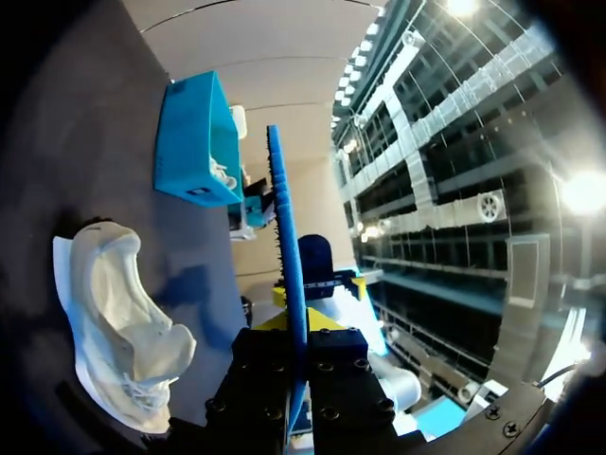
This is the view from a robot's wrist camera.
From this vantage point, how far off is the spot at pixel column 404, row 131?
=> Around 449cm
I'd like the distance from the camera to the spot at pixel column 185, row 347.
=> Around 15cm
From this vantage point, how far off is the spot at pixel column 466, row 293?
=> Around 355cm
